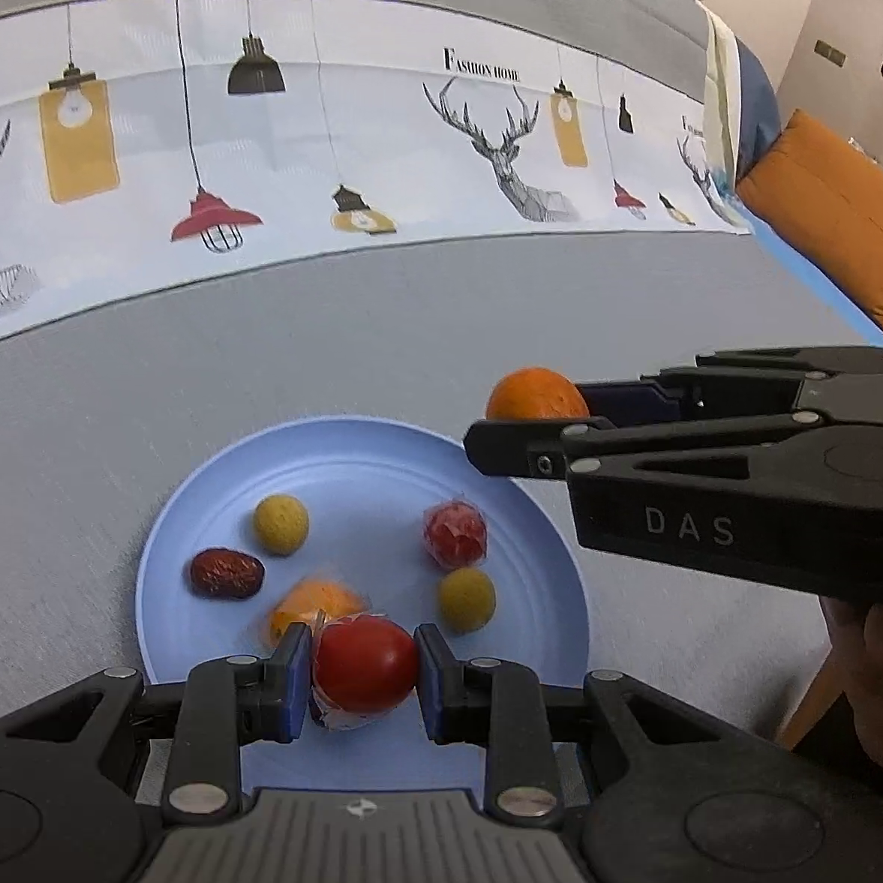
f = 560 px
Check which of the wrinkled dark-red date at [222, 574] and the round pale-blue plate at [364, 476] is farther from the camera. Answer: the round pale-blue plate
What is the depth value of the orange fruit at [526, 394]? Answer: 18.0 centimeters
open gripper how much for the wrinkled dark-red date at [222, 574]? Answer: 2.1 centimeters
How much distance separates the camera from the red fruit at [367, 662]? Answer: 13.3 centimeters
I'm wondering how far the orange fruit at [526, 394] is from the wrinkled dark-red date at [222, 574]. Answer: 14.2 centimeters
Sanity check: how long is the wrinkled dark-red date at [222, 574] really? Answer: 3.3 centimeters
